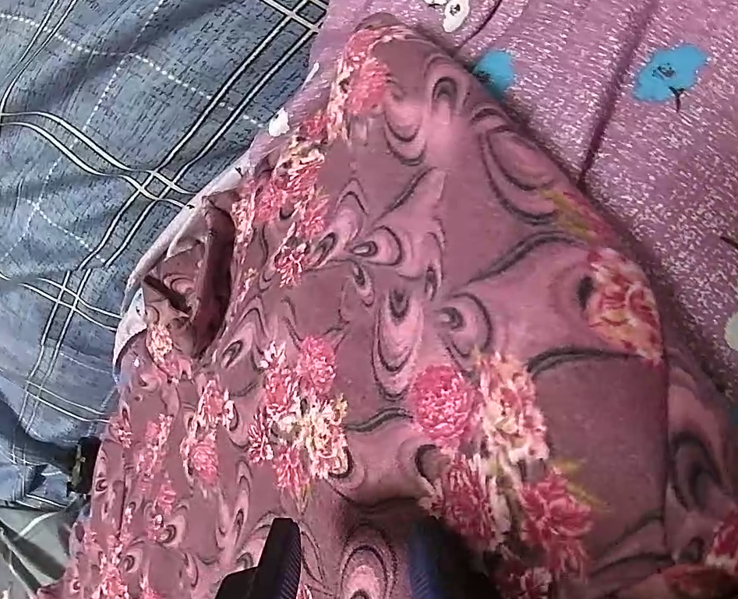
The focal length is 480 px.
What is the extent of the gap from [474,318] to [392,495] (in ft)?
0.166

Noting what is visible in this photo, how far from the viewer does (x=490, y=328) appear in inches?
3.86

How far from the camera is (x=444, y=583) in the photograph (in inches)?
3.07

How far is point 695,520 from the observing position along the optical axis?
0.180 ft

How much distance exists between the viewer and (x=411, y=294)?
0.125 m

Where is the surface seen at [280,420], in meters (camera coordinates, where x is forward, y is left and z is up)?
(0.165, 0.031, -0.043)

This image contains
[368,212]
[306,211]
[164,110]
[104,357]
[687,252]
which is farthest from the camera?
[104,357]

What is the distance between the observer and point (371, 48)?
16.7 centimetres

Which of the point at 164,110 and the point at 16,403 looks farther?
the point at 16,403

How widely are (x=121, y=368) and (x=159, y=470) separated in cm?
15.0

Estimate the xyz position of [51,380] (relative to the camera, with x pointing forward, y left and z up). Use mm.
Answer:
(395, 314, -64)

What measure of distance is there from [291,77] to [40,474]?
21.13 inches

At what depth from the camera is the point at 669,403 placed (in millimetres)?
66

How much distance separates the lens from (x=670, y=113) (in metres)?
0.095

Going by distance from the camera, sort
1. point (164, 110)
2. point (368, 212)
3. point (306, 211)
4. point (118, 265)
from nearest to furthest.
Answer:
point (368, 212), point (306, 211), point (164, 110), point (118, 265)

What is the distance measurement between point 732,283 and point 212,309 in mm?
216

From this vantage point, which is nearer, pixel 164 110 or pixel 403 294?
pixel 403 294

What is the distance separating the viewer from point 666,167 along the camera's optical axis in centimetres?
9.4

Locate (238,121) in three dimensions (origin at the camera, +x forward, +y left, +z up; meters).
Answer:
(0.272, 0.076, 0.112)

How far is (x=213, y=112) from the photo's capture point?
0.268 m

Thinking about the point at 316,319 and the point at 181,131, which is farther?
the point at 181,131

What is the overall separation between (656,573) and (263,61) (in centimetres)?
28.5

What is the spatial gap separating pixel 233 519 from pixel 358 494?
0.268 ft
